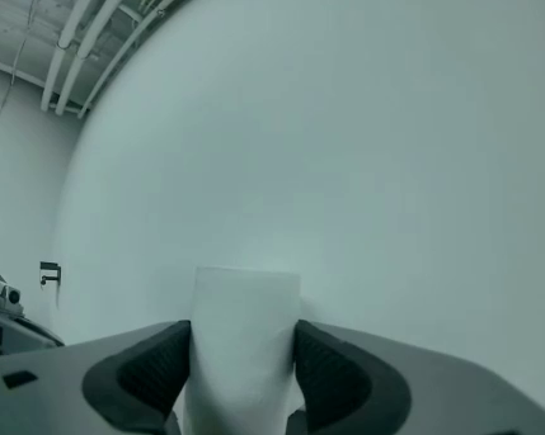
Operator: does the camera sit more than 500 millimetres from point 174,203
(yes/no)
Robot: No.
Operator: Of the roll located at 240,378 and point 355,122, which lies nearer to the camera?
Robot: The roll located at 240,378.
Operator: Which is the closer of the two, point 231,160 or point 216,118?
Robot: Point 231,160.
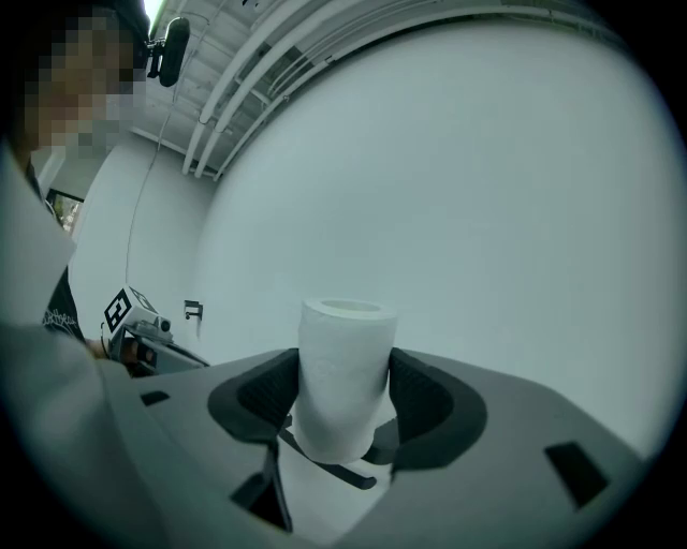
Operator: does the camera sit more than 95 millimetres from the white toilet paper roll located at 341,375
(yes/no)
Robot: No.
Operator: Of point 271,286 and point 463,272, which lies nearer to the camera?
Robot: Point 463,272.
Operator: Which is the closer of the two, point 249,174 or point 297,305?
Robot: Point 297,305.
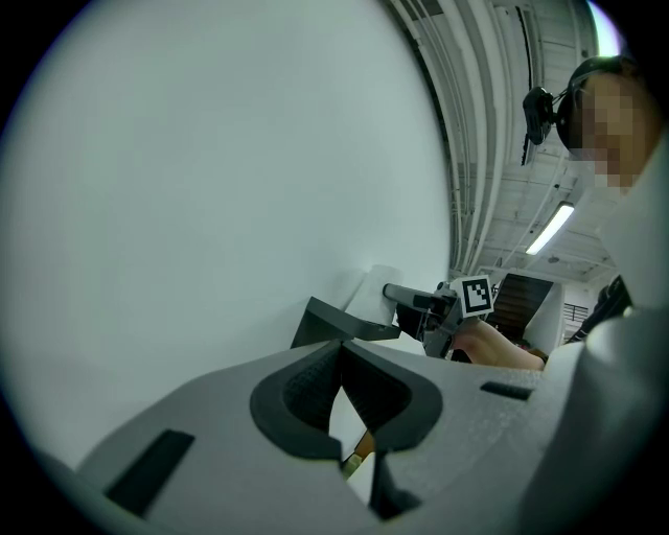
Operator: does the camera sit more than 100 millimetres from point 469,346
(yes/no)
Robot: Yes.
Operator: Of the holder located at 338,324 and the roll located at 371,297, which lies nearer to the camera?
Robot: The holder.
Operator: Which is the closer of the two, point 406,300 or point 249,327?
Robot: Point 249,327.
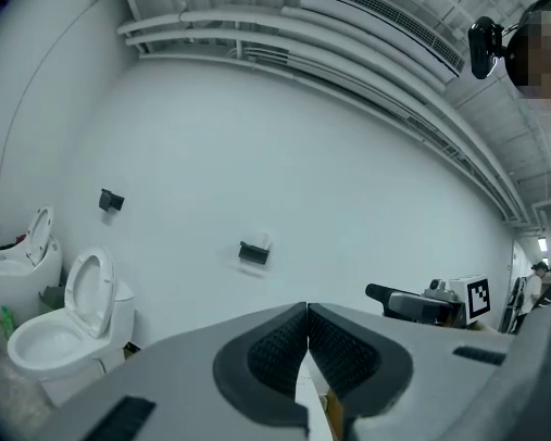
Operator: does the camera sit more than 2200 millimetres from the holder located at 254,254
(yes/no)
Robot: No.
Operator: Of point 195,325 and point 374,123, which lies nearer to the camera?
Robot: Point 195,325.
